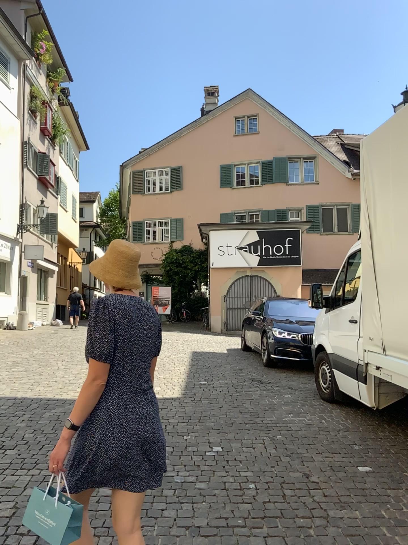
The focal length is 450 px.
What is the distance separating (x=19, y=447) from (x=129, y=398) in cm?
262

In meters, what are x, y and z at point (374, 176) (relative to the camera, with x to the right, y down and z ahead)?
(1.65, -0.92, 4.43)

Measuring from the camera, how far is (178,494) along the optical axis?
134 inches

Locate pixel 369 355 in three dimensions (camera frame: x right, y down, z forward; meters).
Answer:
(1.65, 0.84, 4.54)

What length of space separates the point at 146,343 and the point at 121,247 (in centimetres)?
44

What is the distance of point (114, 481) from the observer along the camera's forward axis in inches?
76.3

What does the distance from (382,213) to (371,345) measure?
1300mm

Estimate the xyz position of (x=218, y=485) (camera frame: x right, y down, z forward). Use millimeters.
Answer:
(110, 1672, 3545)

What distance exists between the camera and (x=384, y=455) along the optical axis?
4.21 meters

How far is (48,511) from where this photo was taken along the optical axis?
1.80 meters

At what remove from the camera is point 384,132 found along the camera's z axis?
435cm

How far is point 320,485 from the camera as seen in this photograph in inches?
141

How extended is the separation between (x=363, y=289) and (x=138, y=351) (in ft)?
10.8

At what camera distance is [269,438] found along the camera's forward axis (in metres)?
4.55

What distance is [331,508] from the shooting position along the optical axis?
322cm

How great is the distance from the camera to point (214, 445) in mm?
4363

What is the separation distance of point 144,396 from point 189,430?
2.94 meters
